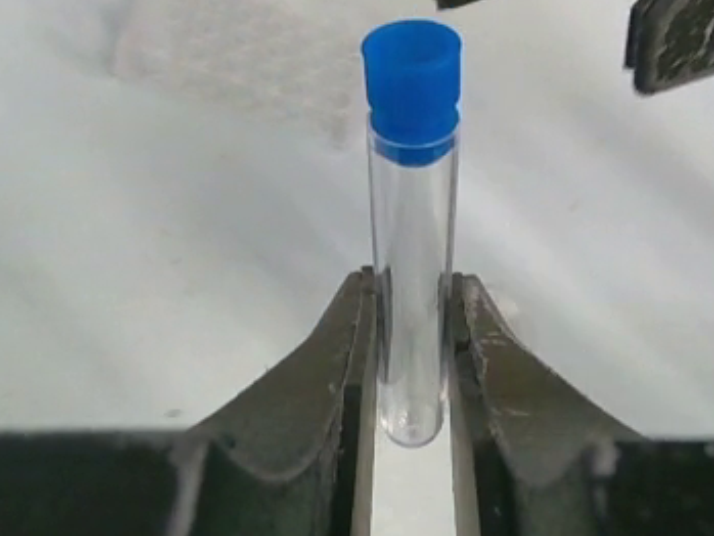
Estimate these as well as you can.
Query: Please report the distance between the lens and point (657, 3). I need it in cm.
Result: Looks like 11.1 centimetres.
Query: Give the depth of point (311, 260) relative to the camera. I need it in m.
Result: 0.415 metres or so.
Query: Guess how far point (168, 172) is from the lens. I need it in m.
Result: Estimated at 0.407 metres.
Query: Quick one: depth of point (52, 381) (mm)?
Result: 355 millimetres from the camera.
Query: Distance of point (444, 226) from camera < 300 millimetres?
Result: Yes.
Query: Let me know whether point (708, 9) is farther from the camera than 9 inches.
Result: No.
